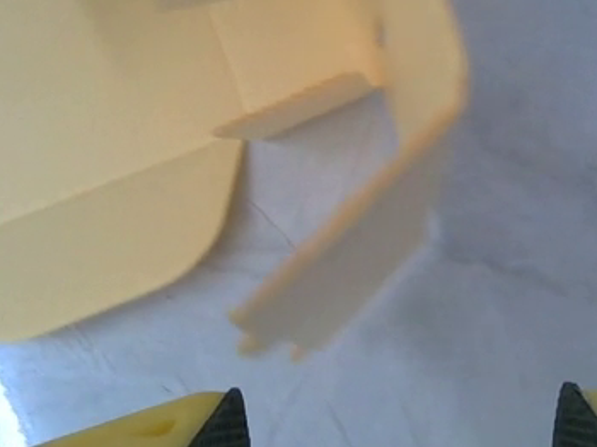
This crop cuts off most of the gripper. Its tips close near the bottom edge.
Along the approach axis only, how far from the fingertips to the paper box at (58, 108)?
4.6 in
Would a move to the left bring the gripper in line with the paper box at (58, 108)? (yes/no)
Yes
